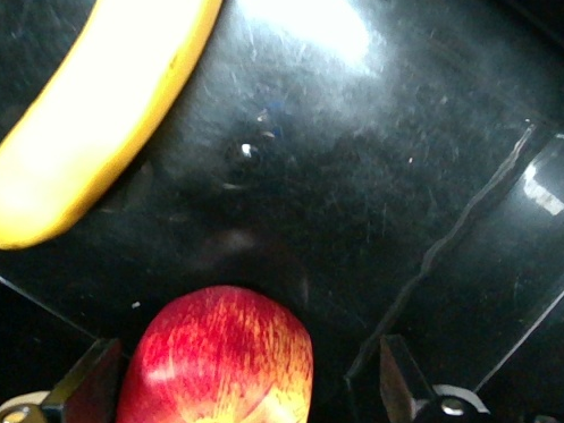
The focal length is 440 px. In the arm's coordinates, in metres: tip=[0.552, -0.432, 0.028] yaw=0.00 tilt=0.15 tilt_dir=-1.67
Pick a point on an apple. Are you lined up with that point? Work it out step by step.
Apple: at (215, 369)
Going straight down, the gripper lands at: (253, 346)
Offset right in the picture ≈ -0.010 m
Offset up in the picture ≈ 0.008 m, ignoring height (the point only appears below the landing spot because of the viewpoint)
Picture right, in the arm's axes = (cos(yaw), sin(yaw)) = (cos(0.00), sin(0.00)) = (1.000, 0.000)
Picture up, in the arm's axes = (-sin(yaw), cos(yaw)) = (0.000, 1.000)
Move = offset right × picture right + offset up × picture up = -0.010 × (1.000, 0.000) + 0.008 × (0.000, 1.000) = (-0.010, 0.008) m
Goal = tip + move = (0.552, -0.432) + (-0.010, 0.008) = (0.542, -0.424) m
Distance to move = √((-0.010)² + 0.008²) = 0.013 m
Lined up (within 0.02 m)? 0.013 < 0.02, so yes
